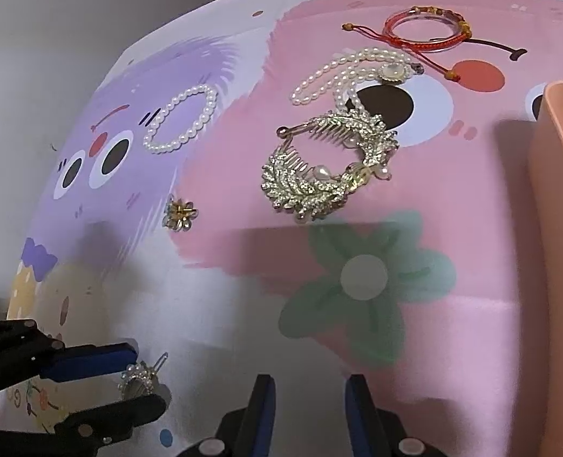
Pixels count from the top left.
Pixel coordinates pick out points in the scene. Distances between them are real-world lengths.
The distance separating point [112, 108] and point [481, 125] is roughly 39.9 cm.
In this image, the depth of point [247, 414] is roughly 8.4 cm.
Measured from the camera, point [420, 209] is 14.3 cm away.
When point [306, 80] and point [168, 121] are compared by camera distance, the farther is point [168, 121].
